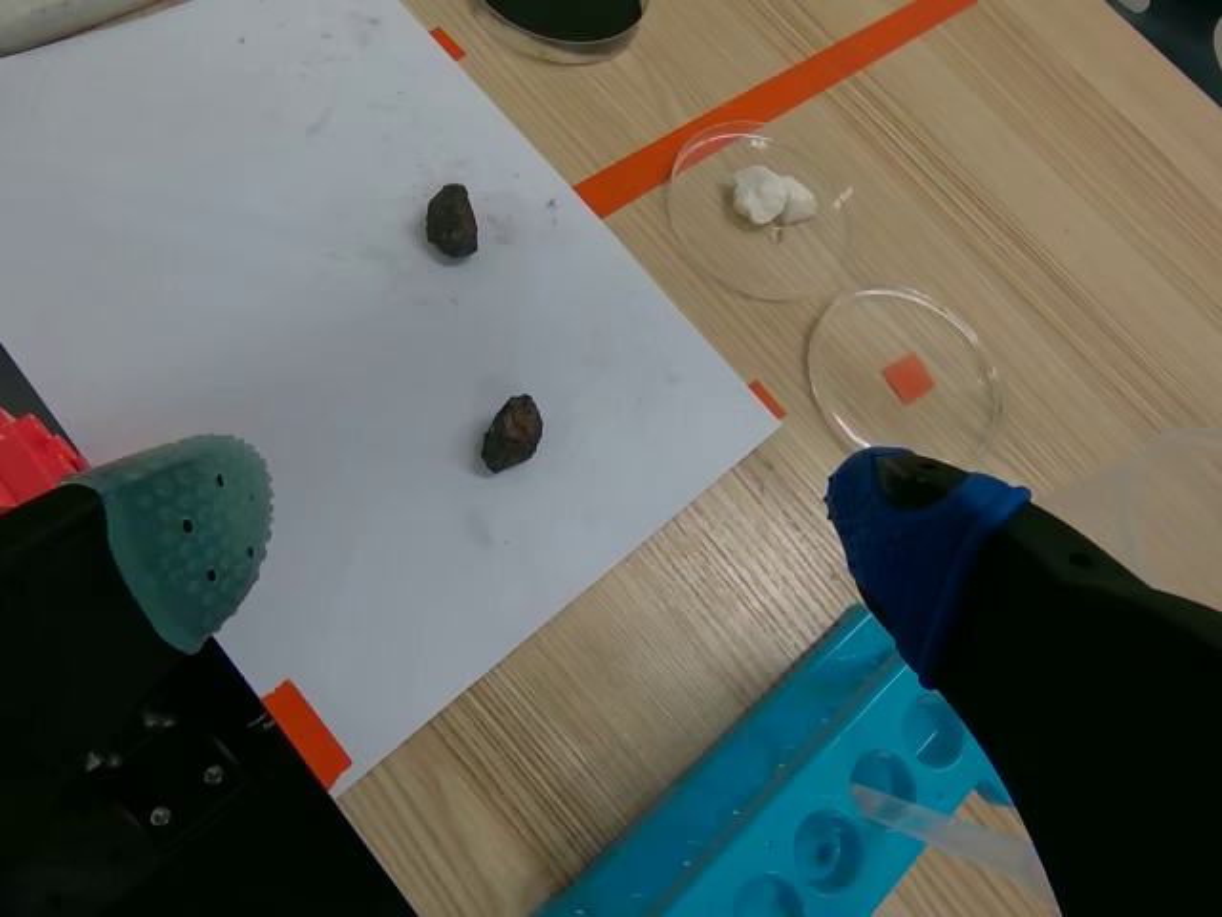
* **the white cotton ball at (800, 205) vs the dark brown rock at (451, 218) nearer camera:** the dark brown rock
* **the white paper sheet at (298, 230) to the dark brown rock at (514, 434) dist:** 12 centimetres
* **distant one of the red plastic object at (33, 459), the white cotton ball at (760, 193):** the white cotton ball
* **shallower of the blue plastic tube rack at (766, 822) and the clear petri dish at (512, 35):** the blue plastic tube rack
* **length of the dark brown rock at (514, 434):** 3 centimetres
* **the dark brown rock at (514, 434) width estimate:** 2 centimetres
